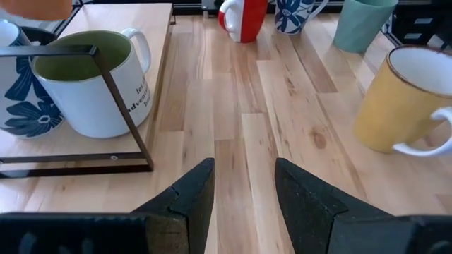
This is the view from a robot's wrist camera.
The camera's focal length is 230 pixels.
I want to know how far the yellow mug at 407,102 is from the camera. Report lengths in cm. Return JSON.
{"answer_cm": 24.8}

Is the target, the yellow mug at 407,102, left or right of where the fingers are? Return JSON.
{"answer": "right"}

